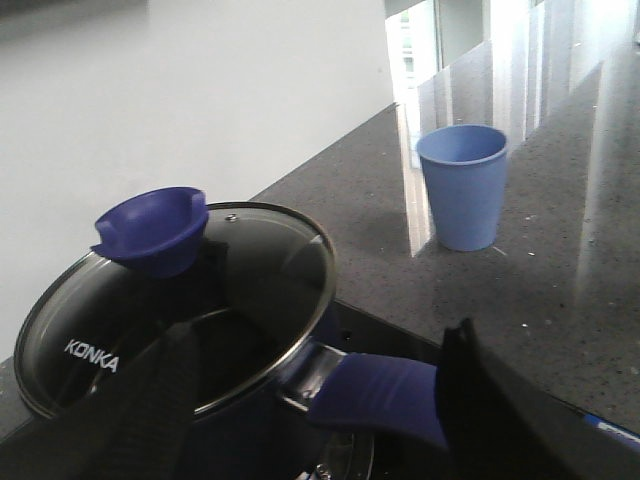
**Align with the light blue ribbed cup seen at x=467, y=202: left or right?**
Right

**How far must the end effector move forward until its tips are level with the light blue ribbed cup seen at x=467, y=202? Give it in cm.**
Roughly 32.6 centimeters

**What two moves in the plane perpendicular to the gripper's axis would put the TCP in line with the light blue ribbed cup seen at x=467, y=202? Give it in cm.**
13.8 centimeters to the right; 7.0 centimeters down

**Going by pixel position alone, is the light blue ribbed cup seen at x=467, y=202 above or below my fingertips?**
Above

